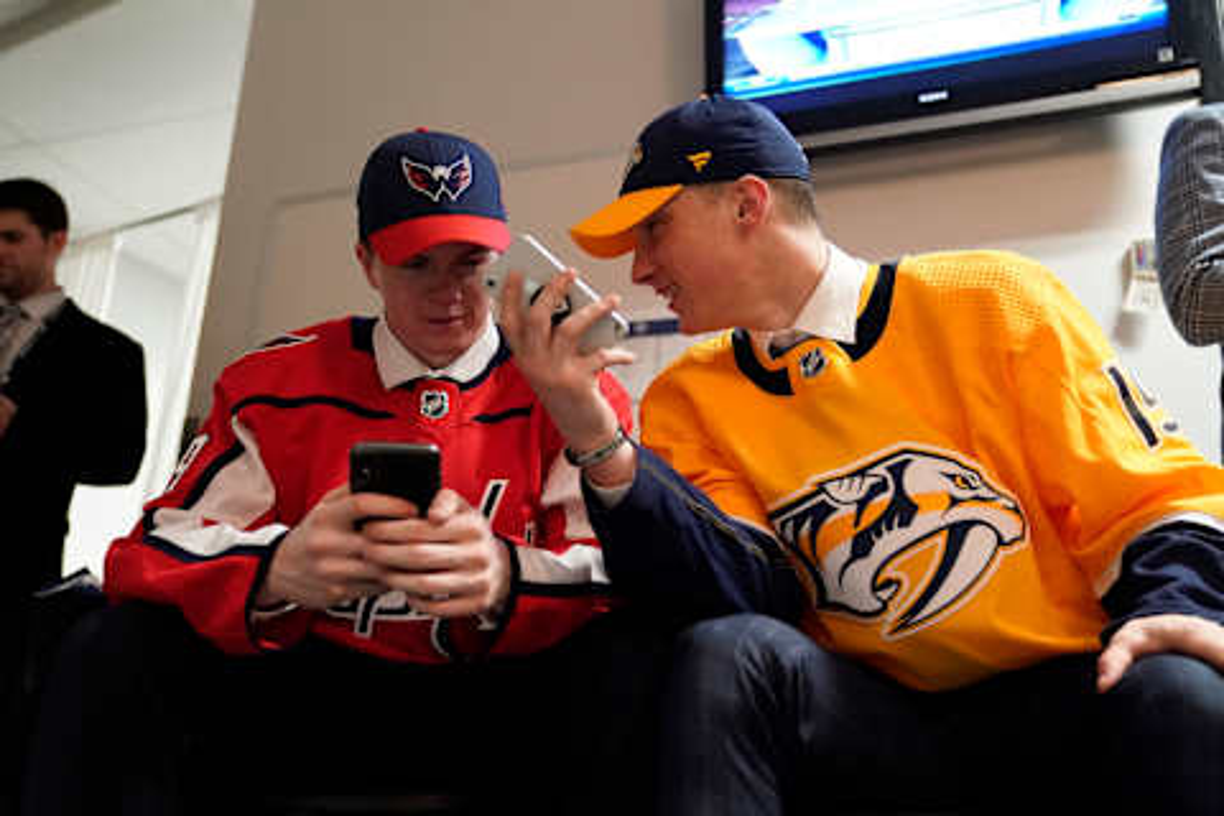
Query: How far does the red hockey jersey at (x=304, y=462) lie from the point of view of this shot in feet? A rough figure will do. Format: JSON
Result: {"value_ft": 5}
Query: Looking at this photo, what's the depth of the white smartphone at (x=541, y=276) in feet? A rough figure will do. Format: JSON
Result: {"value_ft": 4}
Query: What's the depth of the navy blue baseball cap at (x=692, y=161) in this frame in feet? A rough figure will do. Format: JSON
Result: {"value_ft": 5}
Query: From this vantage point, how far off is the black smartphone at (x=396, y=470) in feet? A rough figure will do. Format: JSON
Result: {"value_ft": 4}
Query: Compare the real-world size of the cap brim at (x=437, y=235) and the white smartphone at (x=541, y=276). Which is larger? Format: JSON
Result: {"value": "cap brim"}
